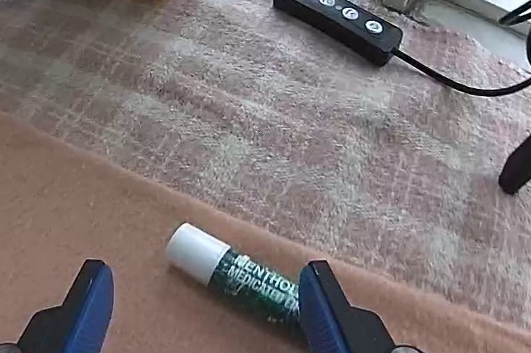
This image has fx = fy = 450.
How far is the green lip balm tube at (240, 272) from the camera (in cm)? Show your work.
Physical span ≈ 1.5 cm
Edges: (228, 296), (249, 257)
Apparent span = √((249 − 228)² + (296 − 257)²) = 44 px
Depth = focal length × physical span ÷ apparent span = 450 × 1.5 ÷ 44 = 15.3 cm
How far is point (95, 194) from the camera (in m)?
0.18
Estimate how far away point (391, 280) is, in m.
0.15
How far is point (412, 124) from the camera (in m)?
0.19
